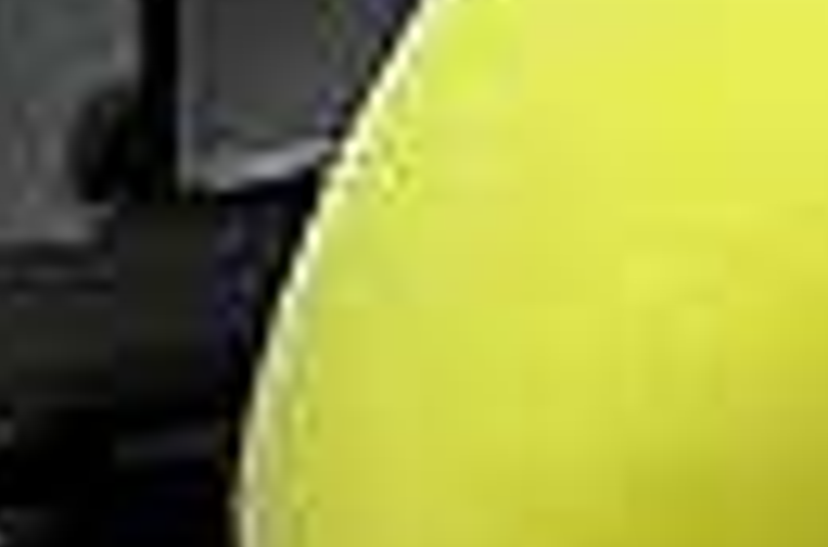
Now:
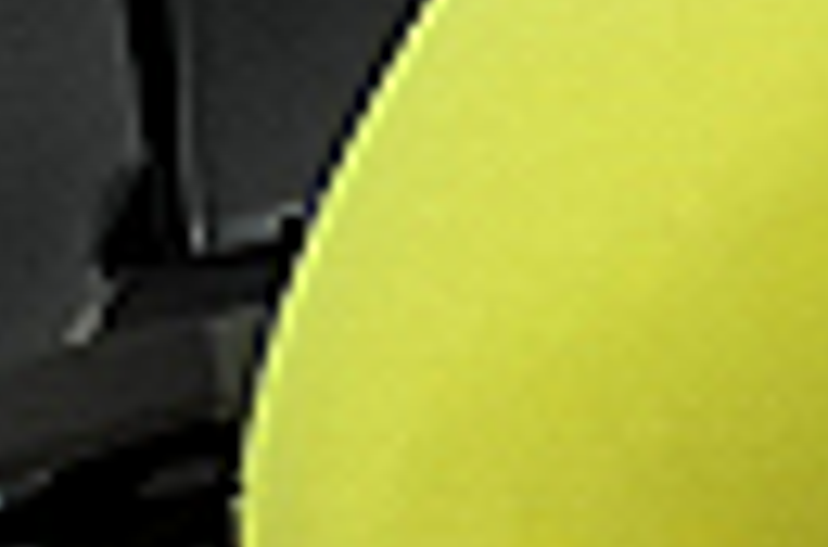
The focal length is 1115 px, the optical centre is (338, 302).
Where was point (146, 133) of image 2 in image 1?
[143, 50]
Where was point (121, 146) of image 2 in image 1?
[112, 61]
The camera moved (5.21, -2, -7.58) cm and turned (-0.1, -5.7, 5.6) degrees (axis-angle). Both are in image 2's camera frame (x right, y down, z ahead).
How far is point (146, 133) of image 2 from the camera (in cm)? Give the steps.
Match in image 1: (143, 50)
Lens distortion: small
Corrected for the turn = (143, 50) rotated by (0.1, 5.7, -5.6) degrees = (232, 66)
Disparity in x = 232 - 146 = 86 px
Pixels from centre = 232 - 338 = -106 px
Depth = (focal length × move right - pixels from centre × move ahead) / disparity = (1115 × 5.21 - (-106) × (-7.58)) / 86 = (5809.15 - 803.48) / 86 = 5005.67 / 86 = 58.2 cm
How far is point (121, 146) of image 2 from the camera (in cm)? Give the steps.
Match in image 1: (112, 61)
Lens distortion: small
Corrected for the turn = (112, 61) rotated by (0.1, 5.7, -5.6) degrees = (203, 80)
Disparity in x = 203 - 121 = 82 px
Pixels from centre = 203 - 338 = -135 px
Depth = (focal length × move right - pixels from centre × move ahead) / disparity = (1115 × 5.21 - (-135) × (-7.58)) / 82 = (5809.15 - 1023.3) / 82 = 4785.85 / 82 = 58.4 cm
